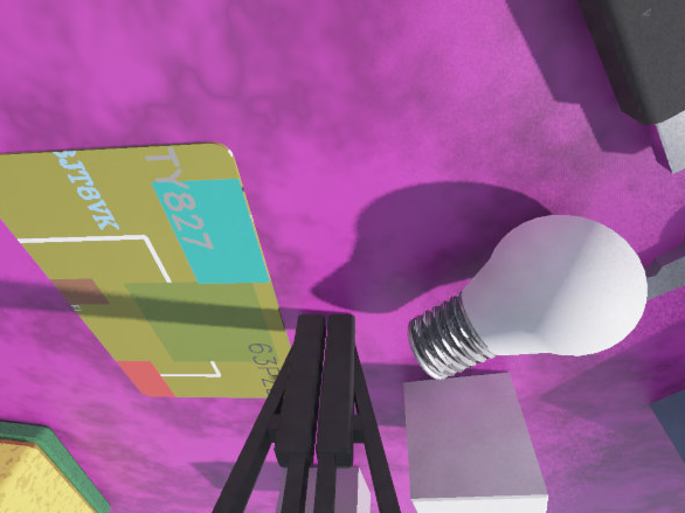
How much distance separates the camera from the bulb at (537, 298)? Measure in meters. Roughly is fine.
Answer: 0.06 m.
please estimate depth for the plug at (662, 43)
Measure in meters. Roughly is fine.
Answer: 0.04 m.
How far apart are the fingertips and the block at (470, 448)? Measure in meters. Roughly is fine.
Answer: 0.05 m.
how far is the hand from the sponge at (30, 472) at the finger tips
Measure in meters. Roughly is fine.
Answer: 0.13 m.
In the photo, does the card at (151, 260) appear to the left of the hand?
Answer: Yep.
